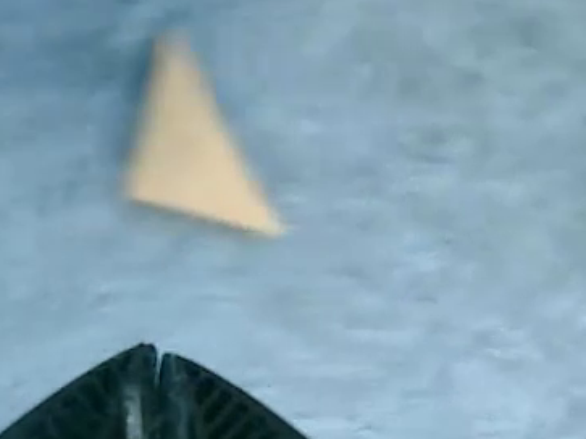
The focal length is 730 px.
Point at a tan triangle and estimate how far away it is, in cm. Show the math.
Pixel: (188, 168)
Endpoints: (127, 185), (228, 132)
Size in pixels = √((228 − 127)² + (185 − 132)²) = 114 px
Physical size ≈ 2.4 cm
Distance = focal length × physical size ÷ size in pixels = 730 × 2.4 ÷ 114 = 15.4 cm
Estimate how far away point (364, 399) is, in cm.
18.2
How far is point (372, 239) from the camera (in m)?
0.165
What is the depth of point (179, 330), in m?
0.175
